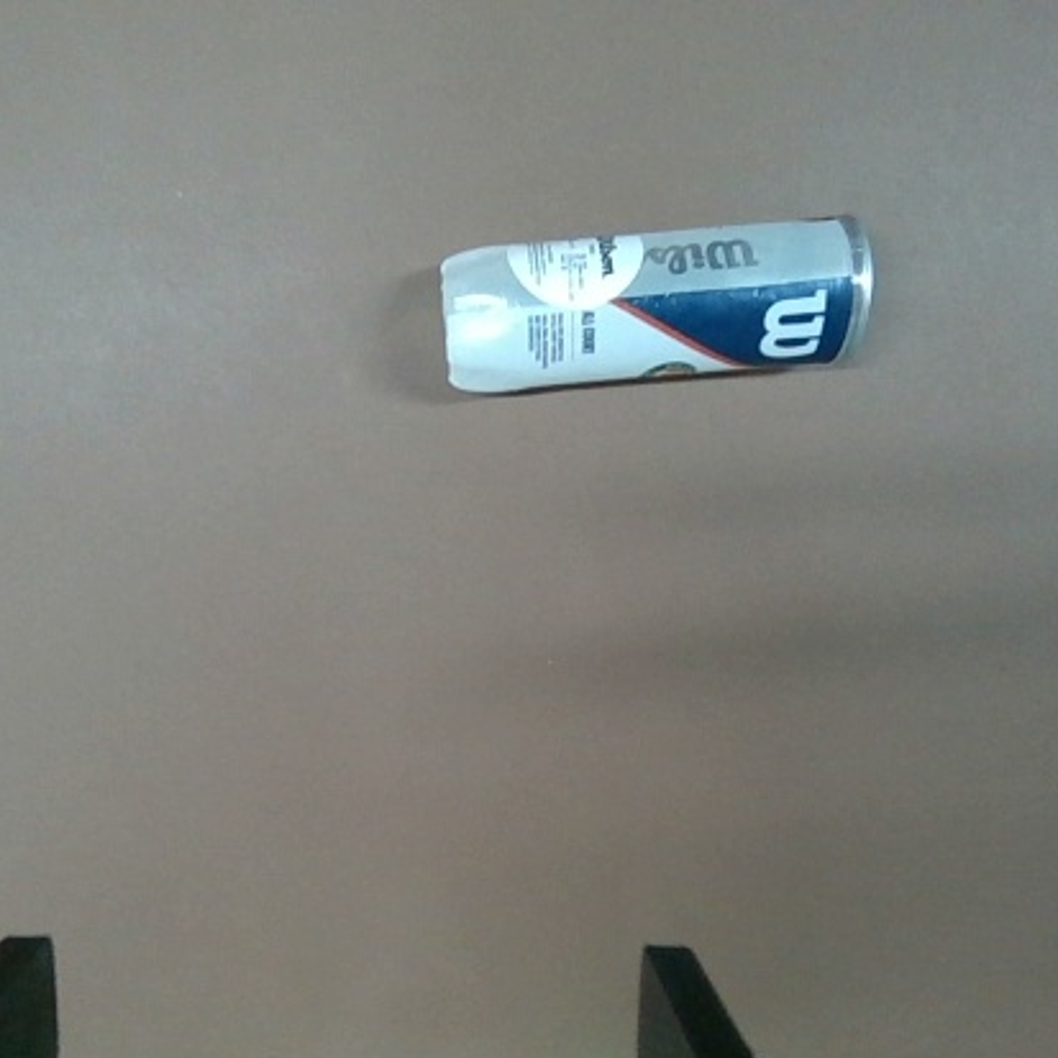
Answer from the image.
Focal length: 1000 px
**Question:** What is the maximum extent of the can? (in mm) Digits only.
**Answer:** 214

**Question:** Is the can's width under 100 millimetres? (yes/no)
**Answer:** yes

